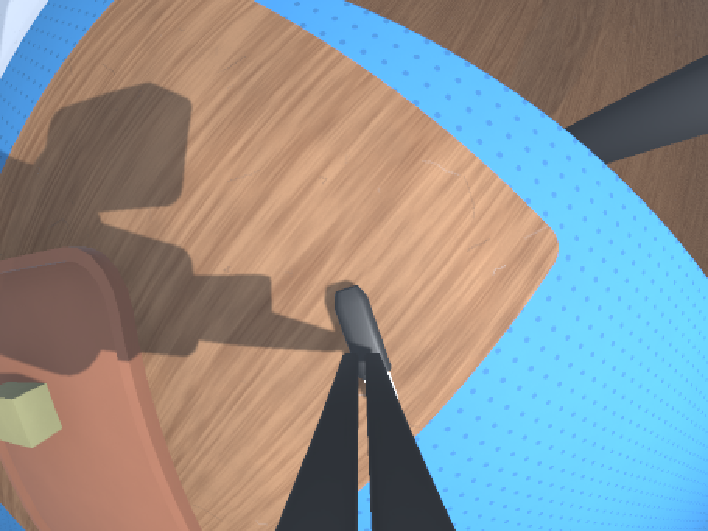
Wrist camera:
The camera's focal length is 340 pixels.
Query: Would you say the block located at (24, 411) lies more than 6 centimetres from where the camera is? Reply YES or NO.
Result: YES
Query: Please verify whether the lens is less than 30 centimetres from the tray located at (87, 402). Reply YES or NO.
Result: YES
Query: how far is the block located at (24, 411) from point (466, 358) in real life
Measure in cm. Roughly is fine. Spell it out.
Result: twenty-six centimetres
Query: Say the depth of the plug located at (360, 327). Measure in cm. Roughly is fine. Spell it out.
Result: fourteen centimetres
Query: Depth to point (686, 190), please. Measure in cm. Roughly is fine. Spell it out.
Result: one hundred eight centimetres
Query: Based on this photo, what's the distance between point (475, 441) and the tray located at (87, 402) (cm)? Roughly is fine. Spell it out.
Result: twenty-two centimetres
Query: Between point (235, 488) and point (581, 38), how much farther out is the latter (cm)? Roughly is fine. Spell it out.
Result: eighty-eight centimetres
